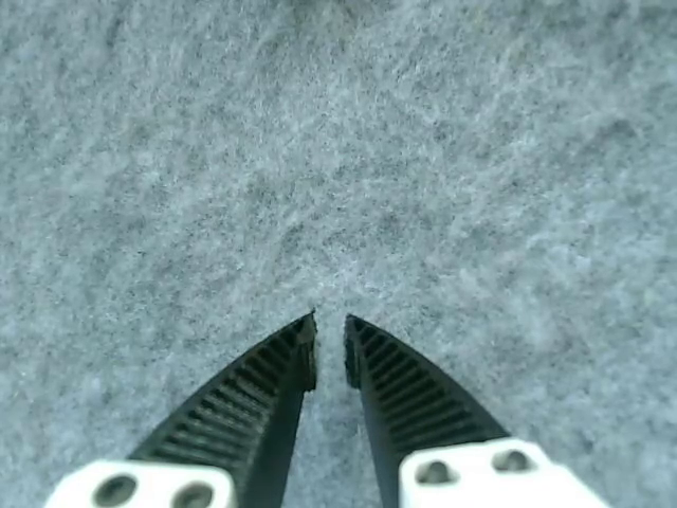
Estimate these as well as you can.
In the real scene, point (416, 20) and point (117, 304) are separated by 12.7 centimeters, point to point.
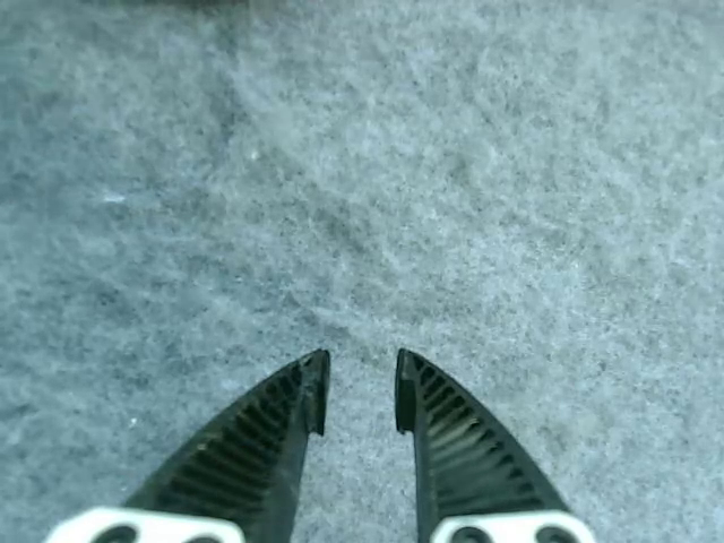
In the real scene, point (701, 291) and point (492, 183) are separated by 8.7 centimeters, point to point.
